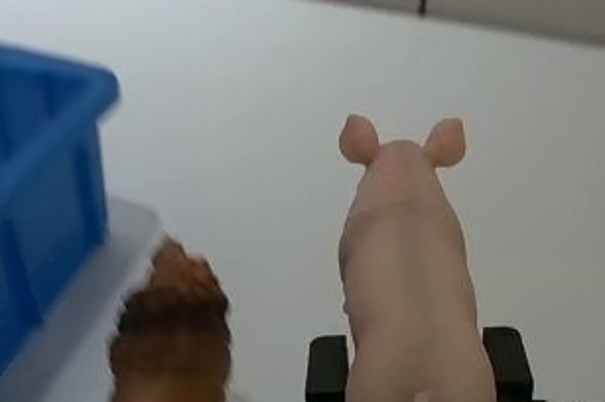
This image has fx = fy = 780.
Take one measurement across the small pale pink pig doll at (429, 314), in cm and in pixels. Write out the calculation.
Physical size ≈ 2.7 cm
Edges: (350, 318), (476, 313)
Size in pixels = √((476 − 350)² + (318 − 313)²) = 126 px
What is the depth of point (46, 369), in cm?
26.8
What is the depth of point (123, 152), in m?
0.375
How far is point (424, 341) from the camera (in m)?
0.155
